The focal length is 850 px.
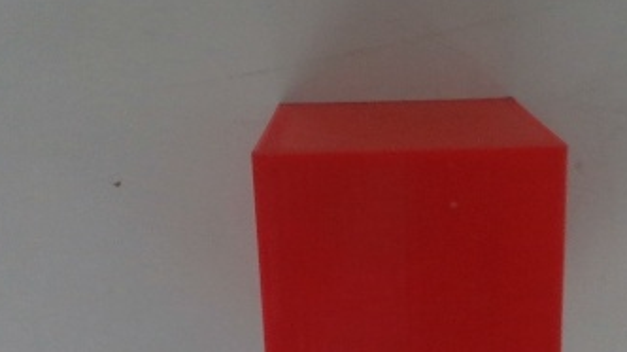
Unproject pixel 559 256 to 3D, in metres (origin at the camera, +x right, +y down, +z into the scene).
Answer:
(0.037, 0.012, 0.126)

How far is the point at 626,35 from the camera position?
0.171m

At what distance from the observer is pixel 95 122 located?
0.176 metres

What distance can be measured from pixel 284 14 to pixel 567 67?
0.058m

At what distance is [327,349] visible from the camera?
0.423 feet

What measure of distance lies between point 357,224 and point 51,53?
0.269ft

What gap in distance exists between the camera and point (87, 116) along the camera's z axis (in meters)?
0.176

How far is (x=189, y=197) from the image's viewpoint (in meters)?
0.179

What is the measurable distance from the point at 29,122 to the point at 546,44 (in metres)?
0.105

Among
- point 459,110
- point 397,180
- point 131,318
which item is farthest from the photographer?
point 131,318

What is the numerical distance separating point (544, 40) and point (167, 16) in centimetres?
7.5

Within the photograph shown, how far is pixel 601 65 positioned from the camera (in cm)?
17.2

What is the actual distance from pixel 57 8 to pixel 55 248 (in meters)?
0.049

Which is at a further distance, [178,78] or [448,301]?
[178,78]

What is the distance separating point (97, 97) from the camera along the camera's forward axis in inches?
6.89

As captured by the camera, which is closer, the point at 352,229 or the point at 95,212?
the point at 352,229

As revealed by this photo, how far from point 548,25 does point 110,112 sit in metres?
0.090

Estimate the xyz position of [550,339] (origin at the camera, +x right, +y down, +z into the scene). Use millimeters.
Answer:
(37, 25, 130)

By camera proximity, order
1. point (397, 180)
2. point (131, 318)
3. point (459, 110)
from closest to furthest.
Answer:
1. point (397, 180)
2. point (459, 110)
3. point (131, 318)

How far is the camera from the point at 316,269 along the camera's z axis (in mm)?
126

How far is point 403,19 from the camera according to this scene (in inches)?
6.73

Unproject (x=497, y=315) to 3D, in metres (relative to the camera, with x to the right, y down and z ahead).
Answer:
(0.028, 0.021, 0.128)

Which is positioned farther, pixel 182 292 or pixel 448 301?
pixel 182 292
